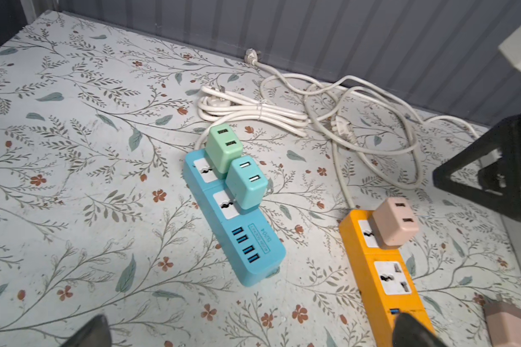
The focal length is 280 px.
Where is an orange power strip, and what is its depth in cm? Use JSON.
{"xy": [389, 293], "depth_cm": 29.4}
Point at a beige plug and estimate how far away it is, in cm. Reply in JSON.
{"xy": [395, 220], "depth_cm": 30.2}
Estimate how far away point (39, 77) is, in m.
0.406
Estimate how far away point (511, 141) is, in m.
0.194
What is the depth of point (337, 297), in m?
0.311
